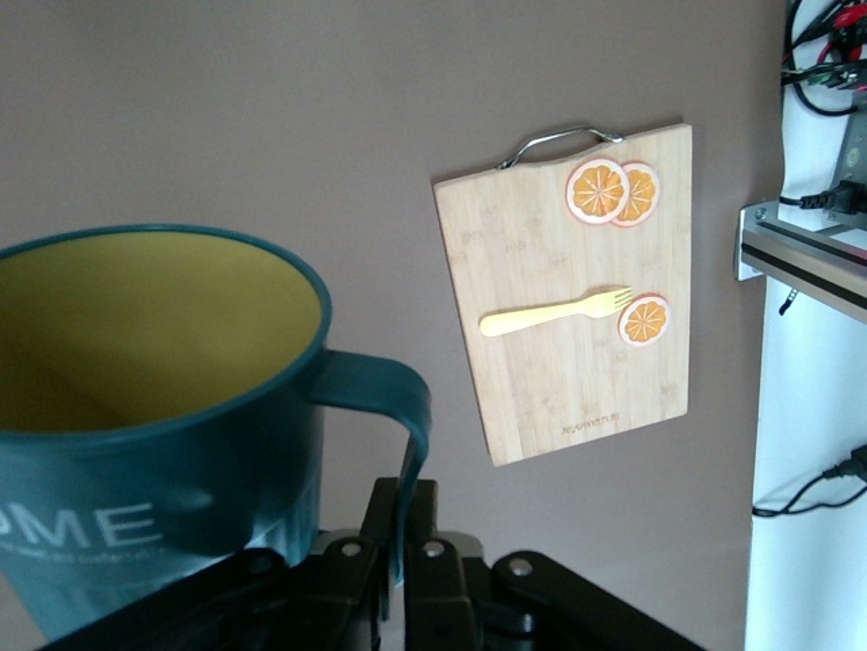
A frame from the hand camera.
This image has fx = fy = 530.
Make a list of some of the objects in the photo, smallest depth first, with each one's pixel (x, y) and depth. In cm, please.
orange slice: [598, 190]; 47.2 cm
orange slice: [644, 183]; 47.9 cm
wooden cutting board: [511, 238]; 48.7 cm
yellow fork: [598, 305]; 52.5 cm
orange slice: [646, 319]; 54.6 cm

